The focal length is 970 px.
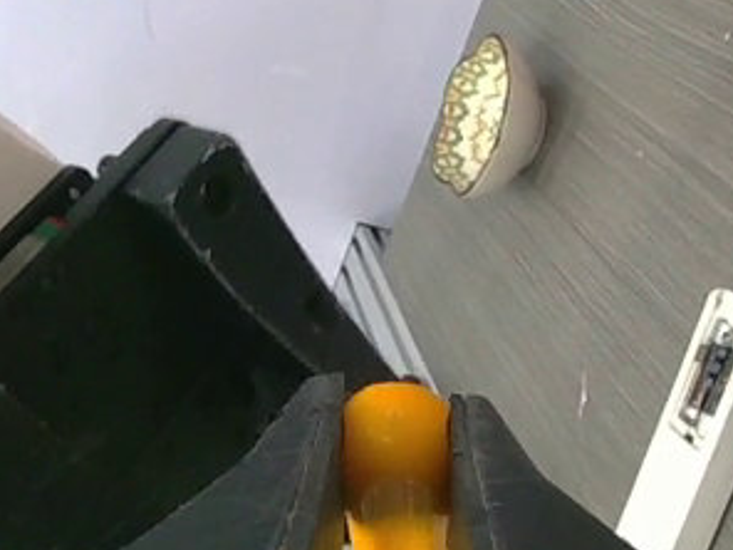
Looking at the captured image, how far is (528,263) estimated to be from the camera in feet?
1.858

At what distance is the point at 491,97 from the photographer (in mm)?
569

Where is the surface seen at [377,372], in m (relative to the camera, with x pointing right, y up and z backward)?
(0.003, -0.020, -0.200)

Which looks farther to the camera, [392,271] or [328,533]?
[392,271]

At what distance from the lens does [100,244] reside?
6.95 inches

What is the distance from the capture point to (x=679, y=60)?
0.465m

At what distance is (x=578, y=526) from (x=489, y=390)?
0.498 m

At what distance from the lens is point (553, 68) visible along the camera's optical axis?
0.582 m

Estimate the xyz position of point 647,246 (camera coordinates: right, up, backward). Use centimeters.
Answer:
(13.6, 1.4, -46.0)

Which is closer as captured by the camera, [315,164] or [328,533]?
[328,533]

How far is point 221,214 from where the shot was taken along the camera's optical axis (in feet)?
0.592

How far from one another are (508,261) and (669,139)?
0.504 feet

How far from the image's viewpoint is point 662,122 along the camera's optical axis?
1.537ft

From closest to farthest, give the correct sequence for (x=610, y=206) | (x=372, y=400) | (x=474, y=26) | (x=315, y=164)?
(x=372, y=400)
(x=610, y=206)
(x=474, y=26)
(x=315, y=164)

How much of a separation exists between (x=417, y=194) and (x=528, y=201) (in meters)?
0.175

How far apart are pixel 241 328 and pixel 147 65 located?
1.953 ft

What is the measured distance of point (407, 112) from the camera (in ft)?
2.646

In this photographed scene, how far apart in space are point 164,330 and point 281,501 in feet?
0.317

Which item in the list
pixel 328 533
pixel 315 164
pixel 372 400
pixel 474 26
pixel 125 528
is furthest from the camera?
pixel 315 164

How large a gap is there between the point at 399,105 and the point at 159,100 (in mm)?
192

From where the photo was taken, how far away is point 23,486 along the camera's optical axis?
0.525ft

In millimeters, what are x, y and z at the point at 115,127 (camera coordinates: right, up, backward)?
(-195, 115, -767)

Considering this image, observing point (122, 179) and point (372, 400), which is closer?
point (372, 400)
